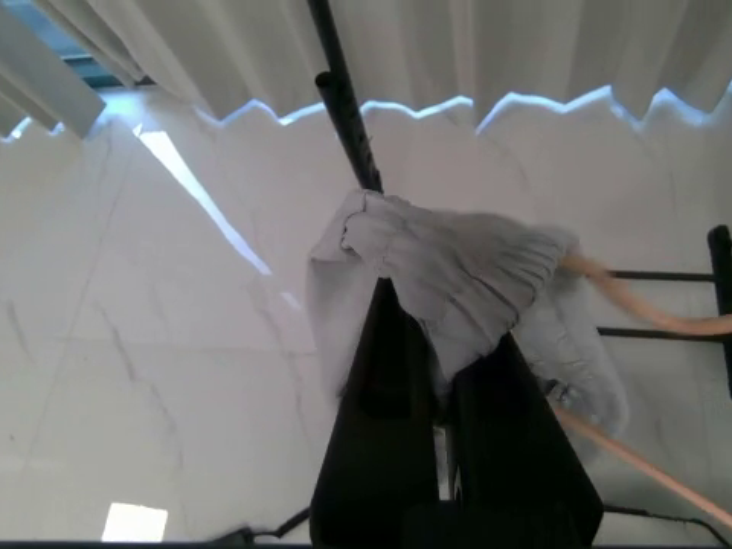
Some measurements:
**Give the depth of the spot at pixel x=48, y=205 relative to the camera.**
1.63 m.

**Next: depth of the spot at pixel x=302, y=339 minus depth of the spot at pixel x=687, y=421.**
0.25 m.

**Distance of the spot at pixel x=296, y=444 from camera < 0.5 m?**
Nope.

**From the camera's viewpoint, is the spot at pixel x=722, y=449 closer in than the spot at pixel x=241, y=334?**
Yep.

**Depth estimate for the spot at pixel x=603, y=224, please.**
1.22 m.

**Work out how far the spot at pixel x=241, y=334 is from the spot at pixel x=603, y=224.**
0.97 m.

